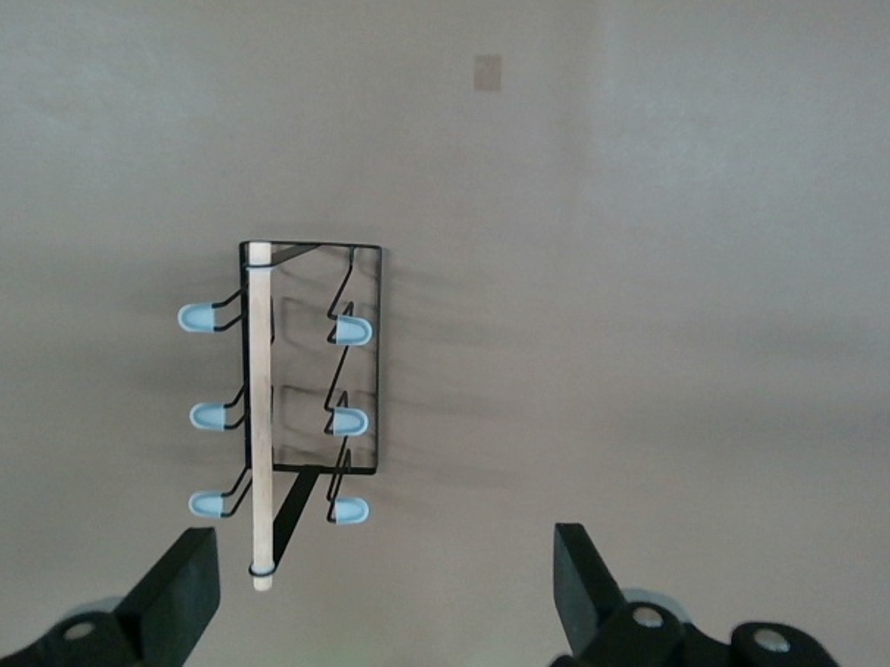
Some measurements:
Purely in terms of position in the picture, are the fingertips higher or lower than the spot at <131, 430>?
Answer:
Lower
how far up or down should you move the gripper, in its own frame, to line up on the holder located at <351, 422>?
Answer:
Down: 3.2 centimetres
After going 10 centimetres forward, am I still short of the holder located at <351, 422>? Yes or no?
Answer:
Yes
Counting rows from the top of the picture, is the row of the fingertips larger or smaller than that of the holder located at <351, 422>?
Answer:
Larger
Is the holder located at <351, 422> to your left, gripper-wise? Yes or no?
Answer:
Yes
